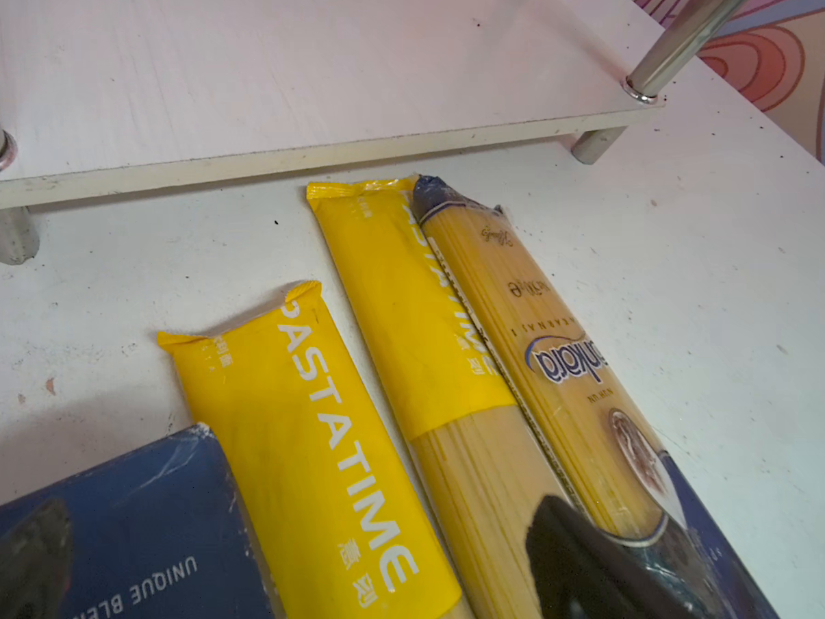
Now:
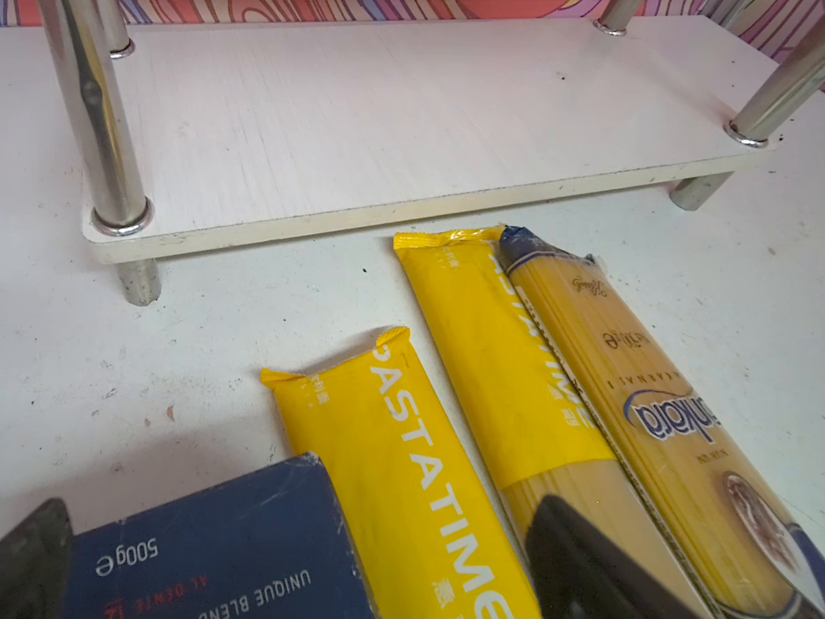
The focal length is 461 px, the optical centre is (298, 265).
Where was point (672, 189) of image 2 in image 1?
[573, 143]
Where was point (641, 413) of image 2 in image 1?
[541, 358]
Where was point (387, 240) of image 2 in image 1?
[300, 190]
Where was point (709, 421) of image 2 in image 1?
[598, 362]
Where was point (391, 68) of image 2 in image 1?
[305, 2]
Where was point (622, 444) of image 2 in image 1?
[522, 389]
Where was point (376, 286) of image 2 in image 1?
[288, 239]
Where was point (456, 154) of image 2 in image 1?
[370, 97]
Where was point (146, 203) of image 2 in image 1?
[6, 140]
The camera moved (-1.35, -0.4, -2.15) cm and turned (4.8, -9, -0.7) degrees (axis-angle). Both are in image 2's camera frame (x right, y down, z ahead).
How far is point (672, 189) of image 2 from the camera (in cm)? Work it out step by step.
In image 1: (573, 143)
Lens distortion: small, but non-square pixels can throw off triangulation
Depth by eye ≈ 41.2 cm
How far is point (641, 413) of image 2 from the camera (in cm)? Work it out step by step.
In image 1: (541, 358)
Lens distortion: small, but non-square pixels can throw off triangulation
Depth by eye ≈ 23.6 cm
